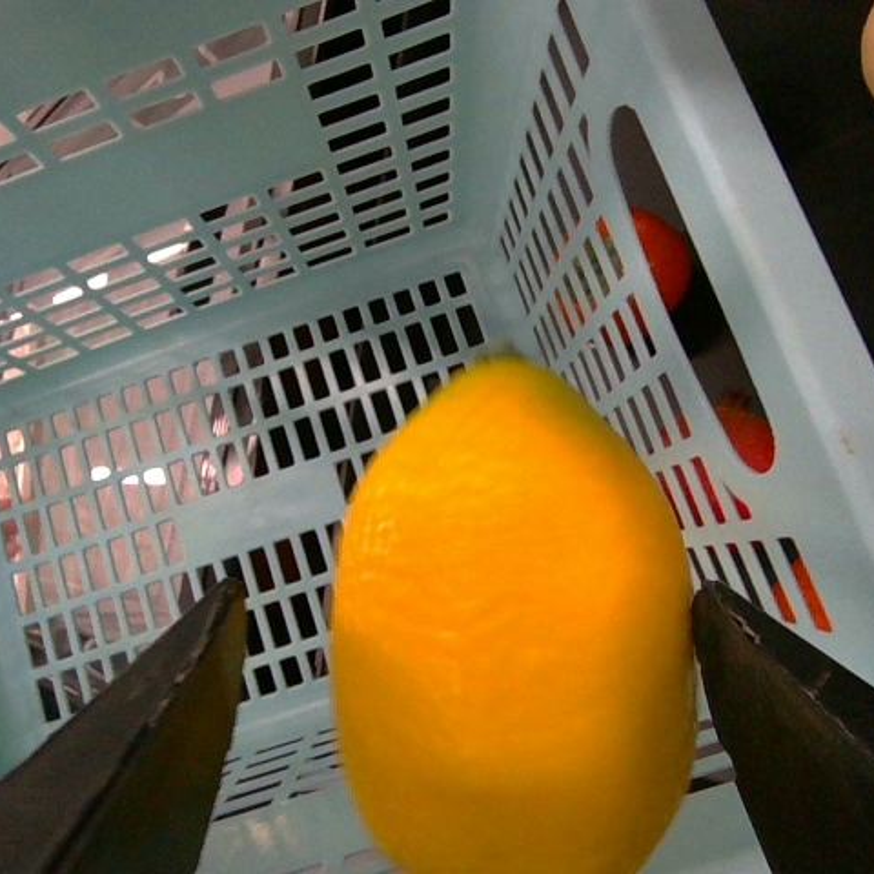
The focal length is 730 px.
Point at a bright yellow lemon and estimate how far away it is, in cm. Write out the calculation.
Position in the image: (512, 619)
Edge pixels: (332, 612), (689, 612)
Apparent size = 689 - 332 = 357 px
Real size: about 4.8 cm
Distance = focal length * real size / apparent size = 730 * 4.8 / 357 = 9.8 cm
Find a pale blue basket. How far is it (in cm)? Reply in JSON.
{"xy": [93, 274], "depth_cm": 31.4}
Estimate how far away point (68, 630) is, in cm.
36.4
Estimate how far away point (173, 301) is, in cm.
35.7
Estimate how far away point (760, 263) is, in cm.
17.1
